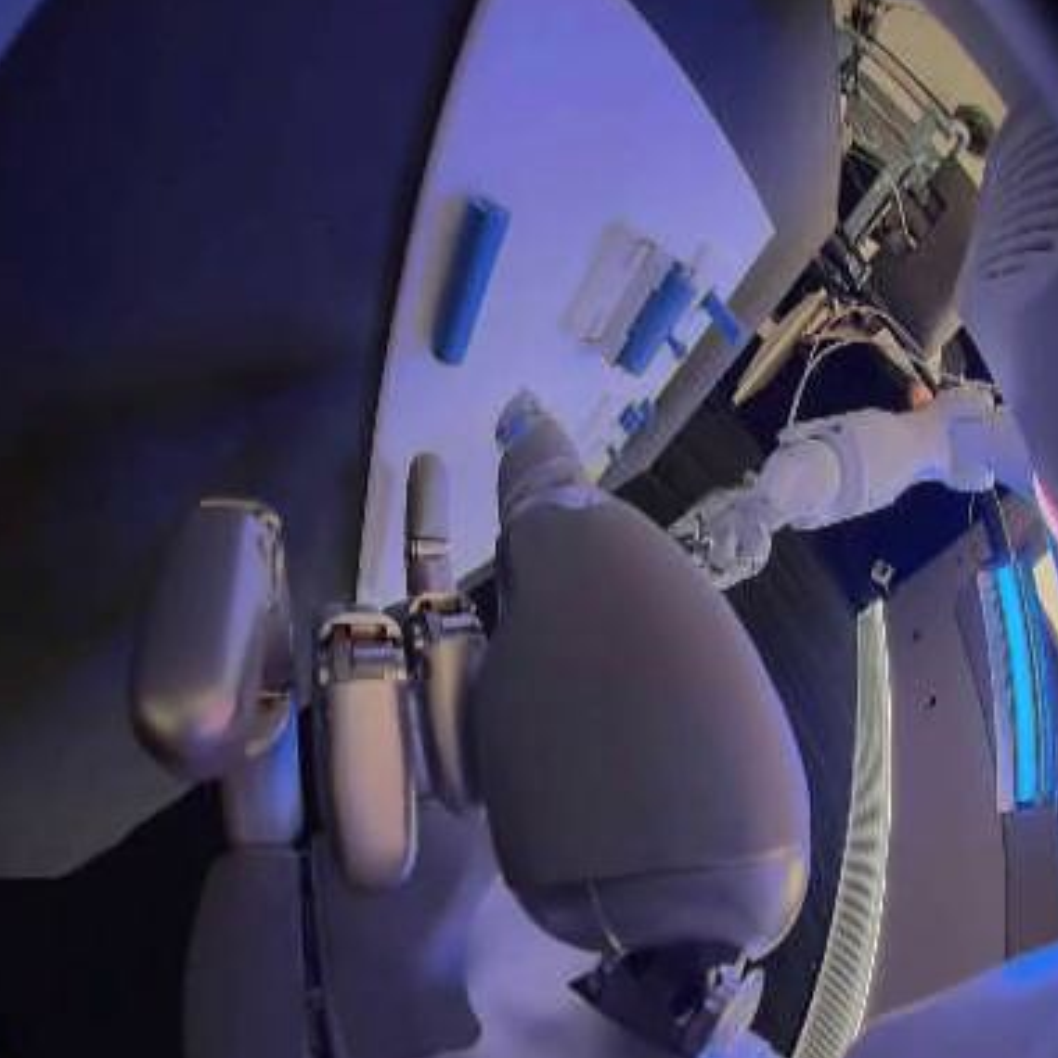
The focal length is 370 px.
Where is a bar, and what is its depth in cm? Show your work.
Pixel: (469, 279)
Edge pixels: (444, 363), (490, 202)
Apparent size = √((490 - 444)² + (363 - 202)²) = 167 px
Physical size ≈ 4.8 cm
Distance = focal length · physical size / apparent size = 370 · 4.8 / 167 = 10.6 cm
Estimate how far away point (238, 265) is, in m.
0.07
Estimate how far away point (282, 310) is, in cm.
9.0
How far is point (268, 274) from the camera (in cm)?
7.9
